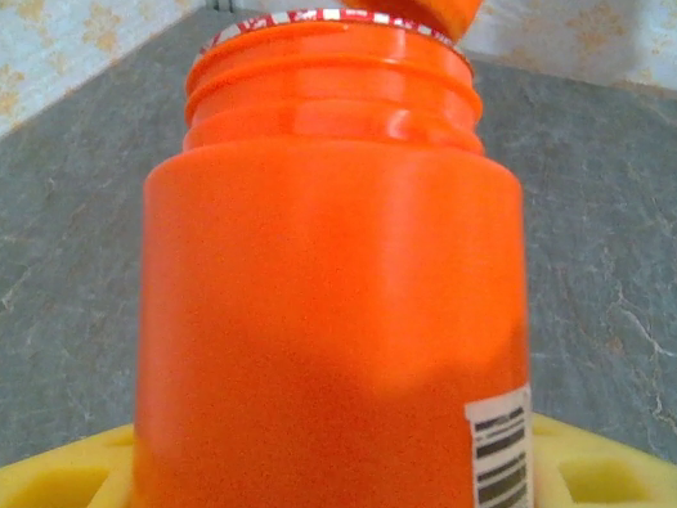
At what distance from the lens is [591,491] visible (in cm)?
6.6

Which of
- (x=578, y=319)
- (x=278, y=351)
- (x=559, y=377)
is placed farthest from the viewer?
(x=578, y=319)

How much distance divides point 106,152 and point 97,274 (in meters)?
0.150

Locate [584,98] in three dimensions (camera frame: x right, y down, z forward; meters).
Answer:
(0.258, -0.163, 0.527)

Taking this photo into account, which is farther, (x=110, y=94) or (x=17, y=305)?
(x=110, y=94)

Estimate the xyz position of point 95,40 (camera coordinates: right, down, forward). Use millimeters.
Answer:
(-265, -233, 541)

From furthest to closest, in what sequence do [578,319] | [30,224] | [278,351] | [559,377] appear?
[30,224]
[578,319]
[559,377]
[278,351]

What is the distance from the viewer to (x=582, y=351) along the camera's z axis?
318 millimetres

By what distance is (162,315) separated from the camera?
5.5 cm

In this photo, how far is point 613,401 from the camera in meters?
0.296

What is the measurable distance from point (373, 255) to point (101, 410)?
29.0cm

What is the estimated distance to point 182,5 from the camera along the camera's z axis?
2.141 feet

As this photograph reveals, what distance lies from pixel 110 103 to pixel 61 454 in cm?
51.0

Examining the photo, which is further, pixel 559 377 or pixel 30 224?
pixel 30 224

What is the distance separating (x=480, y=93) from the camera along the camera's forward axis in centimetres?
53.0

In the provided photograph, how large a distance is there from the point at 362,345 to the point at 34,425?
11.89 inches

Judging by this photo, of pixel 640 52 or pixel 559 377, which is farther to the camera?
pixel 640 52

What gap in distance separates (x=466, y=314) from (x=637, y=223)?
1.350ft

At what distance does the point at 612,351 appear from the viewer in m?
0.318

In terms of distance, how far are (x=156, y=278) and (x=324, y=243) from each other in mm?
21

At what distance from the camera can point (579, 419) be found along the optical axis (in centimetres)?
28.8

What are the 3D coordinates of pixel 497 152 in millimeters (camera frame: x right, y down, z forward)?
(144, -92, 458)

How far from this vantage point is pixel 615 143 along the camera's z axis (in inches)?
18.59
